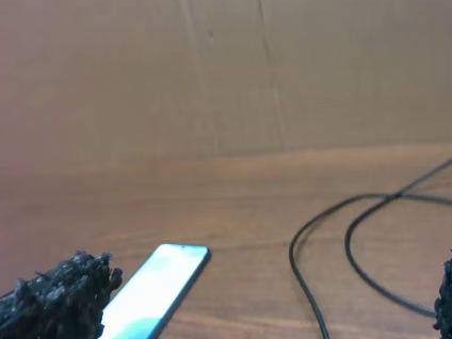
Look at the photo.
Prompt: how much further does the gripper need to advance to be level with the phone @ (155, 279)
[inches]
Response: Ignoring sideways offset, the phone @ (155, 279) is ahead of the fingertips along the gripper's axis by 8.5 inches.

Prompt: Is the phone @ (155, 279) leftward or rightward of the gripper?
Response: Relative to my fingers, the phone @ (155, 279) is on my left.

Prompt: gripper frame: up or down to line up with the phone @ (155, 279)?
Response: In the gripper frame, the vertical direction toward the phone @ (155, 279) is down.

